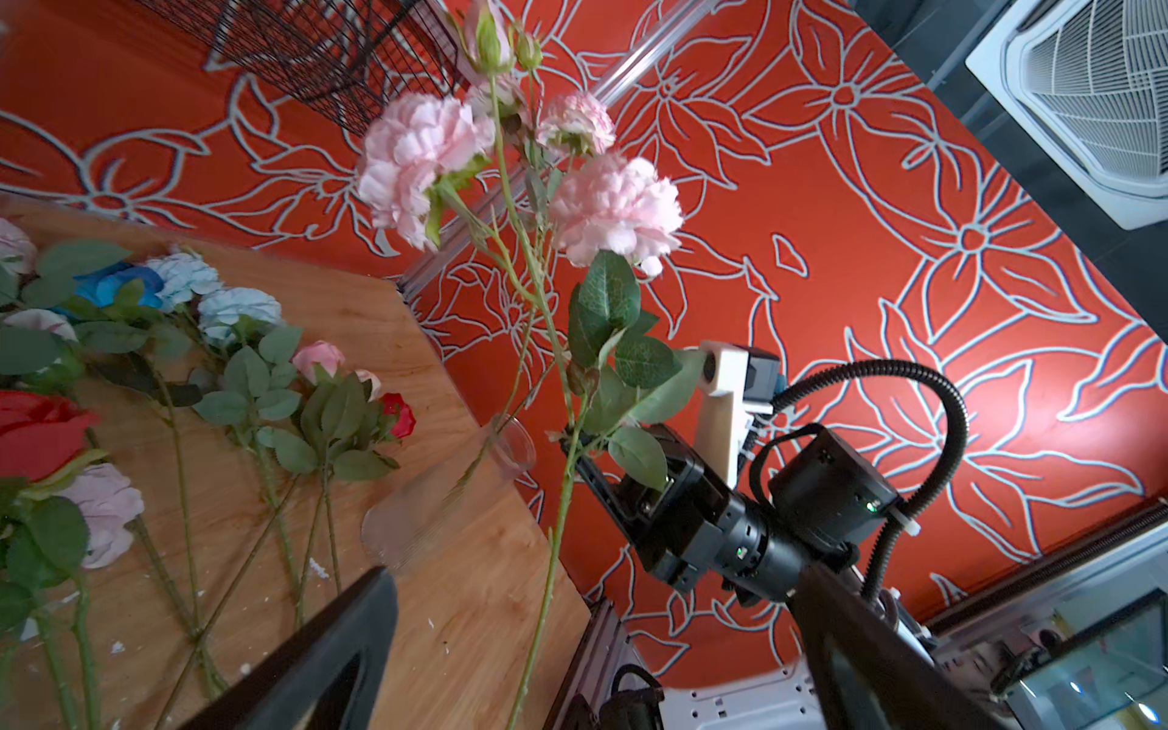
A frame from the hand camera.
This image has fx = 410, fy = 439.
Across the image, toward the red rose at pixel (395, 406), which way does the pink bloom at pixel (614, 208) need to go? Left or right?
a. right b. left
b
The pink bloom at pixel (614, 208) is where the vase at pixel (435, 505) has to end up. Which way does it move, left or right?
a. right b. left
a
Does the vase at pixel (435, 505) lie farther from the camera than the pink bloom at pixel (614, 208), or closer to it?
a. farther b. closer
a
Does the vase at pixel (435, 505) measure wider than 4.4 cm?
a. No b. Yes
b
